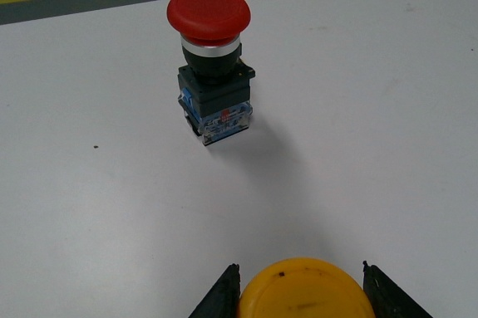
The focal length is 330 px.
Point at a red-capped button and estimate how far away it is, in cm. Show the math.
Location: (213, 22)
Edges: (170, 22), (248, 22)
Size in the image = 248 - 170 = 78 px
Actual size: about 3.5 cm
Depth = focal length * actual size / size in the image = 330 * 3.5 / 78 = 14.8 cm
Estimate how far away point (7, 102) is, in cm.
20.3
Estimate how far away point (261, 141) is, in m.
0.21
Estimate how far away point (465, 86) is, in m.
0.26
